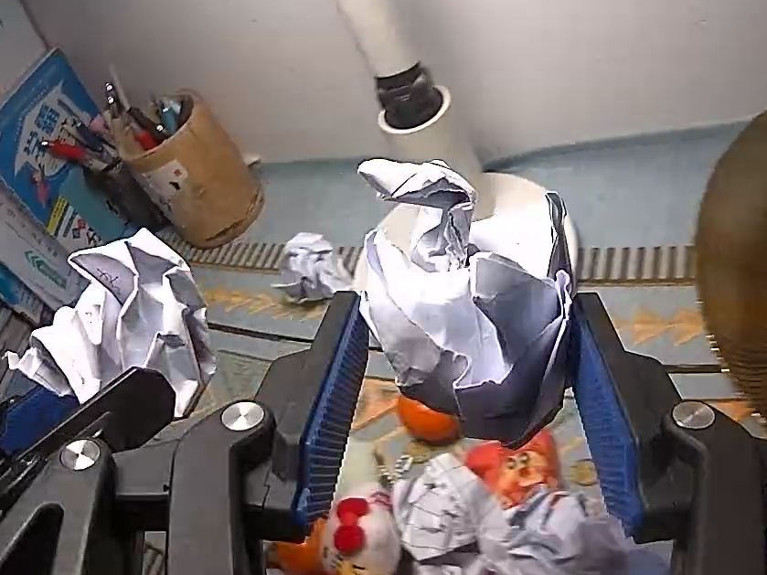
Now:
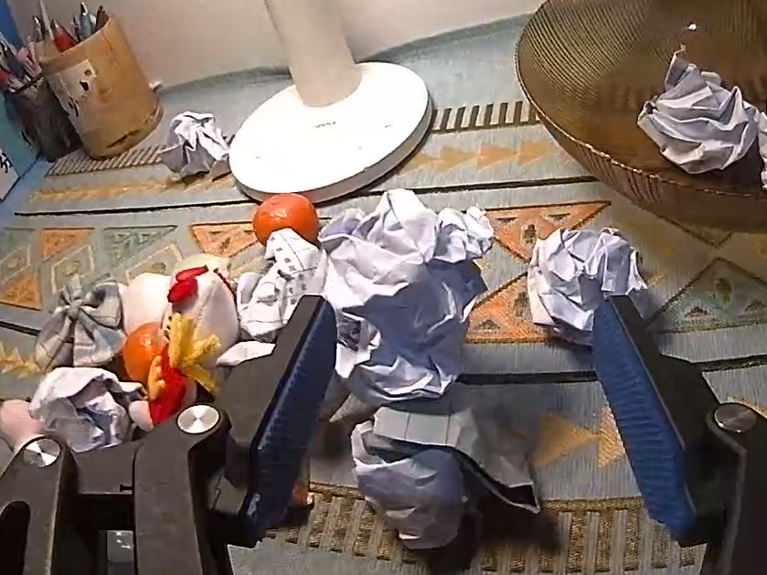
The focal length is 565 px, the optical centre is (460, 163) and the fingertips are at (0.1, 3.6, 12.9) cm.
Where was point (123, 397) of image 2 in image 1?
out of view
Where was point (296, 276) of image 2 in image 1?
[461, 514]
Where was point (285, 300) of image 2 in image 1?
[450, 534]
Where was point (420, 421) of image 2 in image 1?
out of view
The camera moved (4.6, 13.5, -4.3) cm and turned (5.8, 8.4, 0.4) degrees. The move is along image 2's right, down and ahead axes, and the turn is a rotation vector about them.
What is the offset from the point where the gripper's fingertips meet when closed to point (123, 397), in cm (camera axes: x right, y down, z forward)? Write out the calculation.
Match in image 1: out of view, so can't triangulate
Depth by eye ≈ 22.0 cm
Right of the camera ≈ -16.2 cm
Down from the camera ≈ 11.3 cm
Offset = (right, down, depth) - fingertips = (-16.2, 11.3, 22.0) - (0.1, 3.6, 12.9) = (-16.3, 7.7, 9.1) cm
Is that point where the fingertips would close? no
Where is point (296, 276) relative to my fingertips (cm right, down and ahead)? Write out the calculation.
Match in image 1: (461, 514)
Lens distortion: too large to triangulate
Depth by eye ≈ 25.4 cm
Right of the camera ≈ -7.7 cm
Down from the camera ≈ 5.3 cm
Offset = (right, down, depth) - fingertips = (-7.7, 5.3, 25.4) - (0.1, 3.6, 12.9) = (-7.8, 1.7, 12.5) cm
Is that point where the fingertips would close? no
